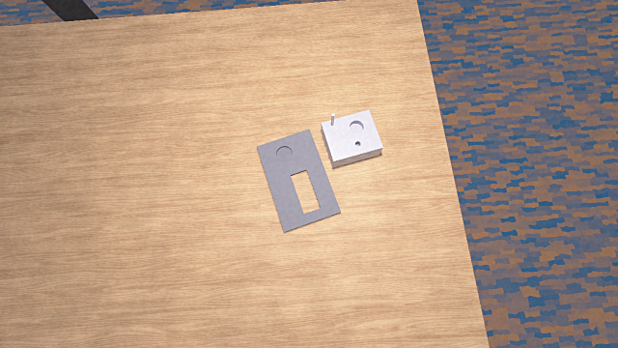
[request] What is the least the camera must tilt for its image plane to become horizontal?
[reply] 16 degrees
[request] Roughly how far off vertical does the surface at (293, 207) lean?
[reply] 90 degrees
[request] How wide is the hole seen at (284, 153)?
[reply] 0.039 metres
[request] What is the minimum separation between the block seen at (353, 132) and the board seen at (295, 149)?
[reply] 0.019 metres
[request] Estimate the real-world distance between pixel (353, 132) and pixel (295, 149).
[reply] 0.140 metres
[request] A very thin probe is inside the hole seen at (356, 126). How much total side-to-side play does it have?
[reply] 0.033 metres
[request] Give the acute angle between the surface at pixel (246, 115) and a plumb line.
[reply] 90 degrees
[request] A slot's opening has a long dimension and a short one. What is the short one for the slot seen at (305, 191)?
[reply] 0.039 metres
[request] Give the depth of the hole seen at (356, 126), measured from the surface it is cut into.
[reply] 0.016 metres
